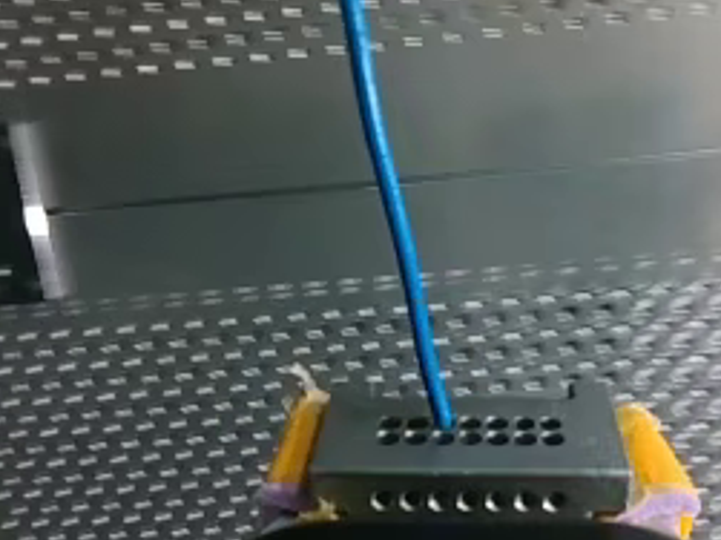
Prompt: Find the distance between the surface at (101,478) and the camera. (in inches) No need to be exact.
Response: 21 in

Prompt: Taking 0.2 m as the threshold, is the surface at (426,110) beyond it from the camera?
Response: yep

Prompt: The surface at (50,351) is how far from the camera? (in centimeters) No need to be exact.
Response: 53 cm

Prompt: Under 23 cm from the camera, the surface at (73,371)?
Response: nope

